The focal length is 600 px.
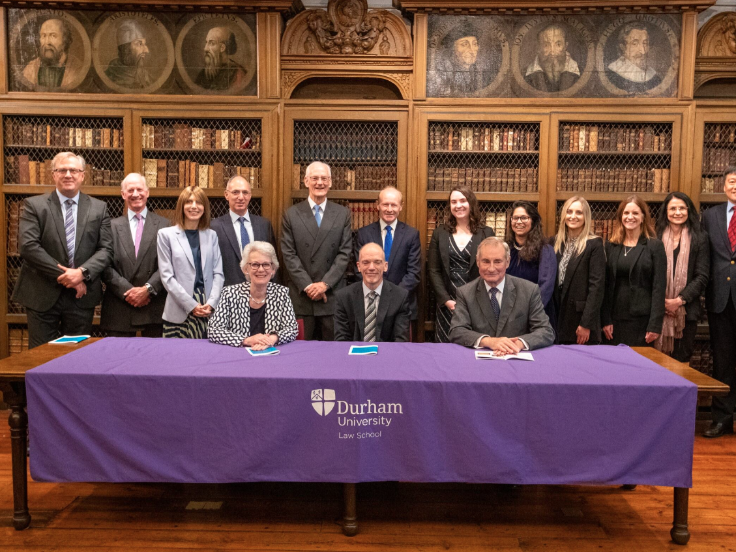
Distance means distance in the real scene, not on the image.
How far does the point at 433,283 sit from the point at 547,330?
147 cm

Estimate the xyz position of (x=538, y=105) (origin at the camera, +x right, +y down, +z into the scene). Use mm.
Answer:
(1407, -1406, 4909)

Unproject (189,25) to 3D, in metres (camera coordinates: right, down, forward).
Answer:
(-1.48, -2.08, 4.97)

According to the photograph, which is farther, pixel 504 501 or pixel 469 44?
pixel 469 44

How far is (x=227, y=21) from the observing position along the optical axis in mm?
4945

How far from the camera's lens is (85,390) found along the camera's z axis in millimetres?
2654

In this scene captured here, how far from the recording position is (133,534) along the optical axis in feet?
9.20

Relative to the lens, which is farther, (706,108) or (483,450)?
(706,108)

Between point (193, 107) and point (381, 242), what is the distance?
194cm

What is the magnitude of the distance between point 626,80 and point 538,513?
3628mm

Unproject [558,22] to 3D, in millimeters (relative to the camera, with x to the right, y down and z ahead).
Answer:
(1576, -2098, 4931)

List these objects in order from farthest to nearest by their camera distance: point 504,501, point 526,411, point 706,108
point 706,108, point 504,501, point 526,411

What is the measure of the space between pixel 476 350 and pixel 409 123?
2.51m

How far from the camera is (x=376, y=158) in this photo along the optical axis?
5109 millimetres

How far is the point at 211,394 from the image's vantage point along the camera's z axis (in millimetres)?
2636

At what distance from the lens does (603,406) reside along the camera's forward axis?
101 inches

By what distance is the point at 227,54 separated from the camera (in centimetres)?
496

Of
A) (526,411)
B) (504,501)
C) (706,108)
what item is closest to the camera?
(526,411)

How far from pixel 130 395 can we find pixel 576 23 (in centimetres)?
444

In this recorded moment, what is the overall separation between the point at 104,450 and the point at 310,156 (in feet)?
10.1

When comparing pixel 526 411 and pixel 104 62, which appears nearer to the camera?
pixel 526 411

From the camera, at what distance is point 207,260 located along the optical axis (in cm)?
408

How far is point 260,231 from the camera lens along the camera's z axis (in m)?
4.53
